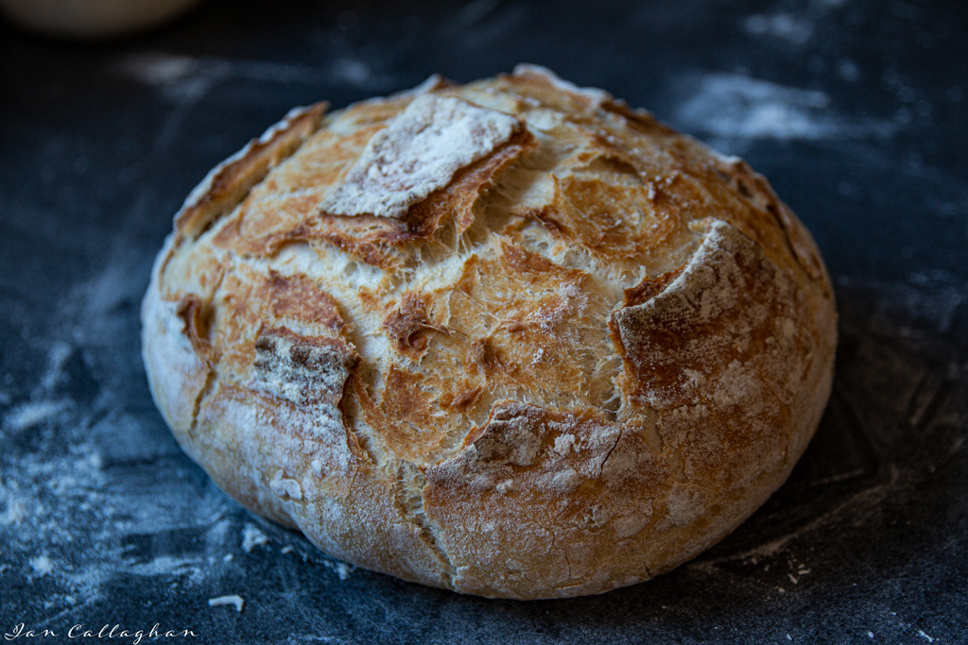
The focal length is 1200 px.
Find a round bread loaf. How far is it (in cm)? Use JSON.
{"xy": [491, 336], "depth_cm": 36.6}
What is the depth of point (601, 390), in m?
0.36
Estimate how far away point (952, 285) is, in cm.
45.8
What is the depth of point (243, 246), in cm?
39.7
